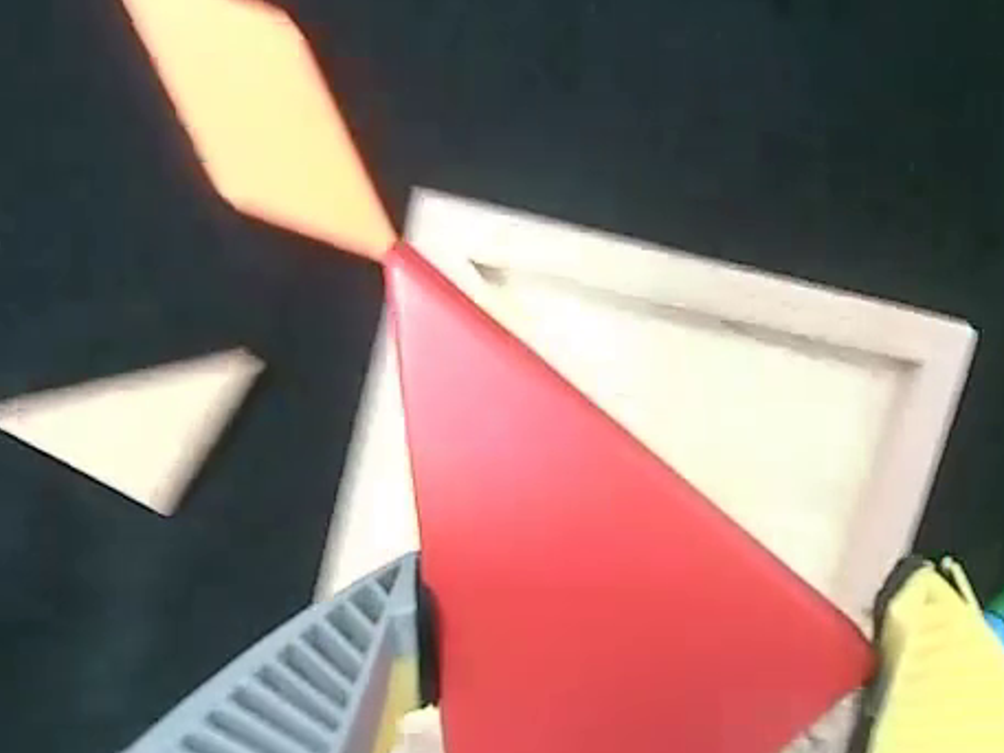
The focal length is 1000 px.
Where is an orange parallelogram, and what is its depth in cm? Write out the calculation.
Location: (244, 106)
Endpoints: (180, 124), (312, 59)
Apparent size = sqrt((312 - 180)**2 + (124 - 59)**2) = 147 px
Real size ~ 2.7 cm
Distance = focal length * real size / apparent size = 1000 * 2.7 / 147 = 18.4 cm
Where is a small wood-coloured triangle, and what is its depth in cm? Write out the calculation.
Location: (128, 420)
Endpoints: (118, 376), (147, 507)
Apparent size = sqrt((147 - 118)**2 + (507 - 376)**2) = 134 px
Real size ~ 2.5 cm
Distance = focal length * real size / apparent size = 1000 * 2.5 / 134 = 18.7 cm
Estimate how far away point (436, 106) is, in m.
0.188
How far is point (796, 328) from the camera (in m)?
0.204
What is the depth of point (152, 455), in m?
0.183
